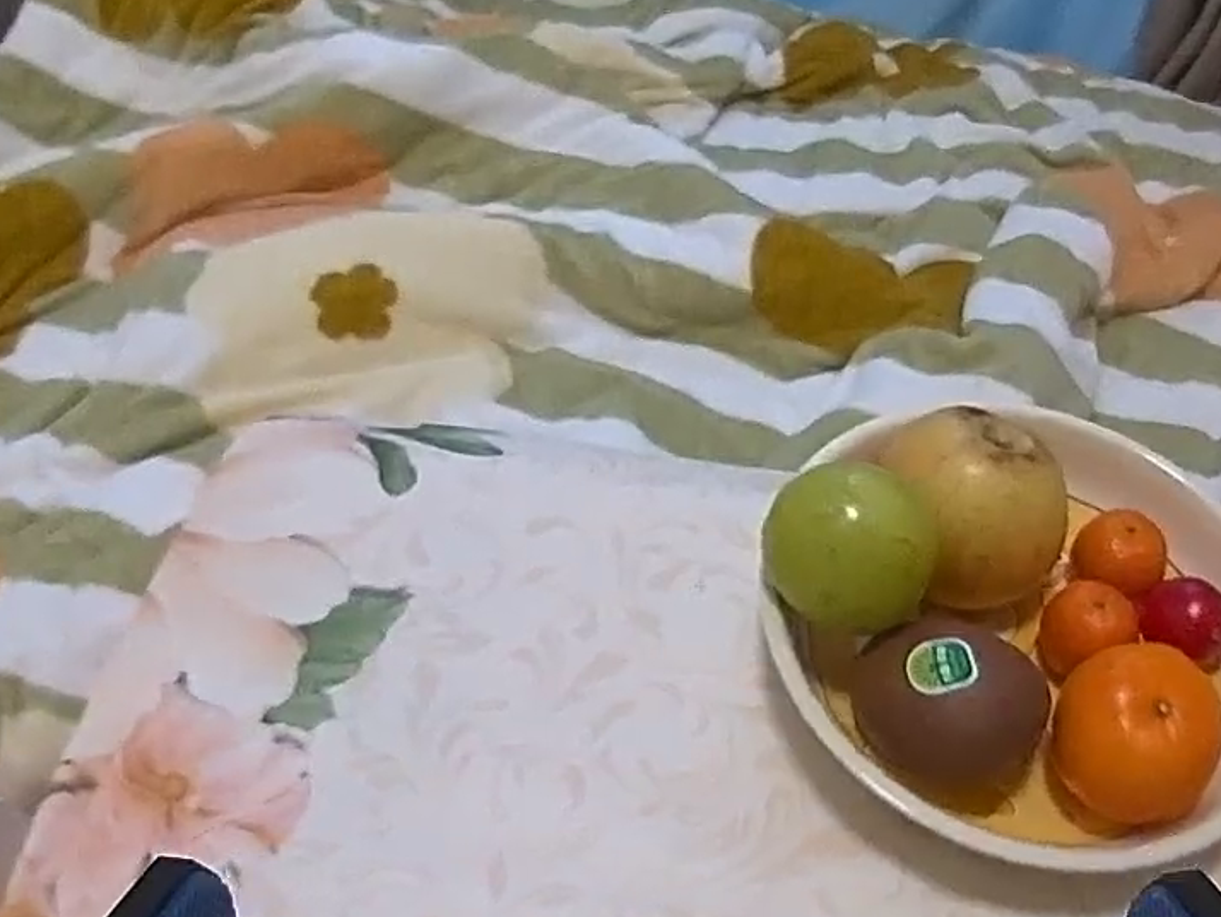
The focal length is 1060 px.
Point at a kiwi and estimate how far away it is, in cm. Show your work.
Position in the image: (949, 705)
Endpoints: (881, 637), (1022, 777)
Size in pixels = √((1022 - 881)² + (777 - 637)²) = 199 px
True size ≈ 6.3 cm
Distance from the camera = focal length × true size / size in pixels = 1060 × 6.3 / 199 = 33.6 cm
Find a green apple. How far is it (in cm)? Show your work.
Position in the image: (850, 543)
Endpoints: (768, 509), (927, 589)
Size in pixels = √((927 - 768)² + (589 - 509)²) = 178 px
True size ≈ 5.6 cm
Distance from the camera = focal length × true size / size in pixels = 1060 × 5.6 / 178 = 33.3 cm
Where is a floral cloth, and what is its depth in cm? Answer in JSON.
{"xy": [522, 893], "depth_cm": 31.0}
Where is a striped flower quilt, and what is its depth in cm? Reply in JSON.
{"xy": [436, 260], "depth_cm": 76.2}
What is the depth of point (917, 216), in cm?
89.4
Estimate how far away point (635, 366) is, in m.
0.756
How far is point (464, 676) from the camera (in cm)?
36.0
